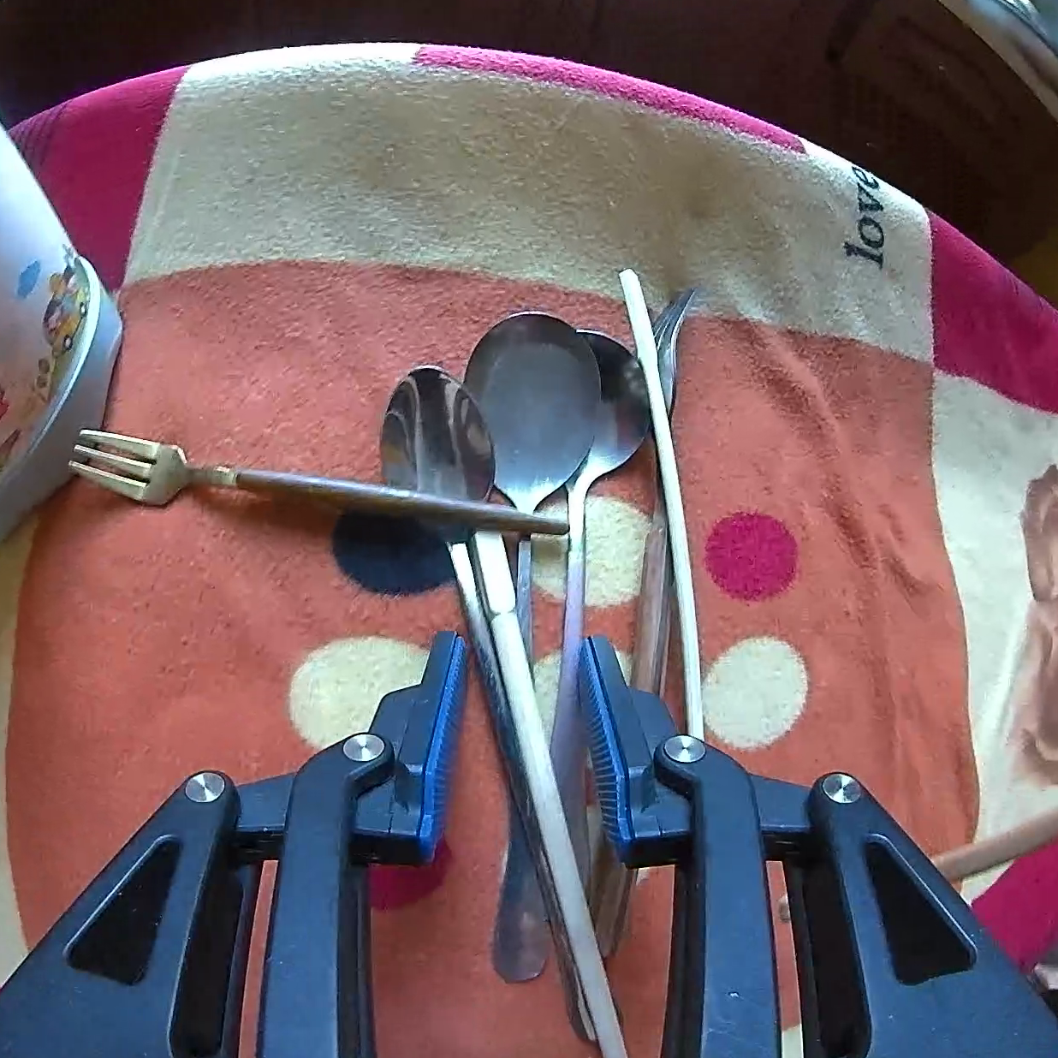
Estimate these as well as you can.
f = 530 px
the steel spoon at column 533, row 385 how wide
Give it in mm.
33 mm
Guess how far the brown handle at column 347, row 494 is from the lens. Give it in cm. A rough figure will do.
13 cm
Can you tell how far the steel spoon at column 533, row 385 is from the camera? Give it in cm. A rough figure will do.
14 cm
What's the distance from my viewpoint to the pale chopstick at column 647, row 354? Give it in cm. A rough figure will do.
14 cm
